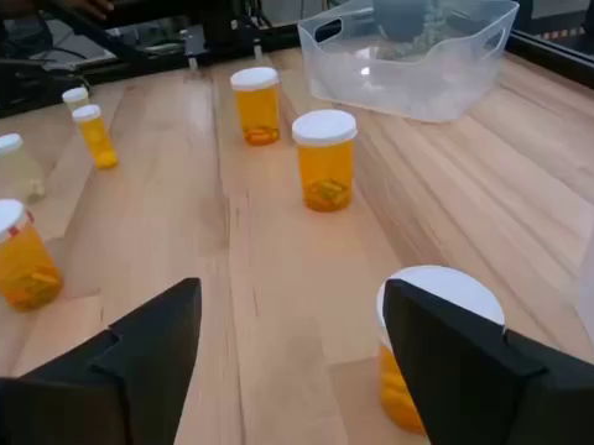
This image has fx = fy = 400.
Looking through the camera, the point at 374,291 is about ten inches away.
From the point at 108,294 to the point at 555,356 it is ten inches.
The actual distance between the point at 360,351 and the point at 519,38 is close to twenty inches.
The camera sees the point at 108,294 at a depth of ten inches.
